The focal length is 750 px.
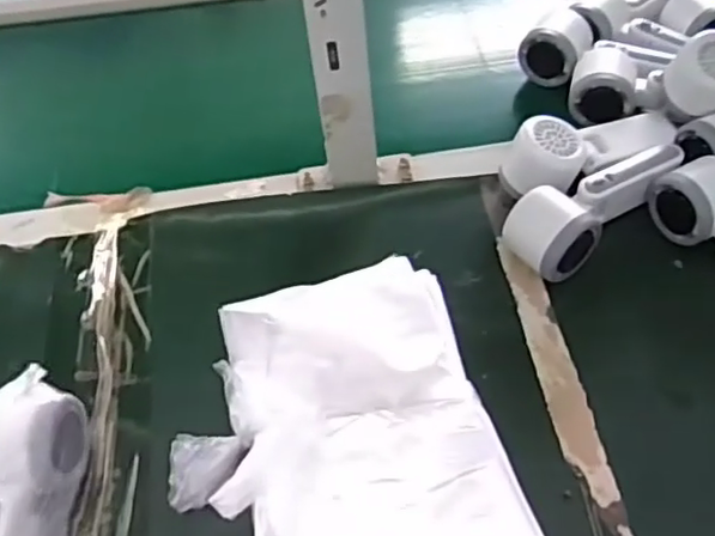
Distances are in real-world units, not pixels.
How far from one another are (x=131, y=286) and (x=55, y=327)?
6.2 cm

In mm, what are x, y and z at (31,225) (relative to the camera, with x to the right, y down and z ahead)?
(-266, -35, 637)

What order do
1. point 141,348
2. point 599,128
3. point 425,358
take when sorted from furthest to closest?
point 599,128 > point 141,348 > point 425,358

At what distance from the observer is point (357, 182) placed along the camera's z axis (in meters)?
0.611

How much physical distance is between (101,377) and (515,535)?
0.993 feet

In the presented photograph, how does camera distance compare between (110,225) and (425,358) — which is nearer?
(425,358)

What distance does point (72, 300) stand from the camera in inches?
23.17

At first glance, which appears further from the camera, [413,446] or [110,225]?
[110,225]

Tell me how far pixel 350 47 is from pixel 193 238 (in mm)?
195

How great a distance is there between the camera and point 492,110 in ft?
2.442

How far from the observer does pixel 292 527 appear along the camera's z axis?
0.412m

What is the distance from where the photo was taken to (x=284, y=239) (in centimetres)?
59.6

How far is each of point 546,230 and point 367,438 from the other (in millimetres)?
201

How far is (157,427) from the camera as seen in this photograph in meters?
0.507

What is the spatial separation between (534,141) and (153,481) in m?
0.364

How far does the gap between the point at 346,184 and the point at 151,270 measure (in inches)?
6.54

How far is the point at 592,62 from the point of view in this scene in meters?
0.663

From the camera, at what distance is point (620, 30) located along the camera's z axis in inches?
27.73

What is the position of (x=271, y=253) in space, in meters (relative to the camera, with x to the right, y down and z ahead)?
(-0.066, -0.012, 0.593)

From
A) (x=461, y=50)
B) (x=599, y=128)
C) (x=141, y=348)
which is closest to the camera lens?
(x=141, y=348)

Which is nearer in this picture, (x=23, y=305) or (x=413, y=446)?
(x=413, y=446)

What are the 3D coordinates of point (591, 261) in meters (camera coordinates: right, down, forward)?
(0.184, -0.005, 0.575)

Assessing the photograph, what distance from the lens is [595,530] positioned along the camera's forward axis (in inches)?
17.80
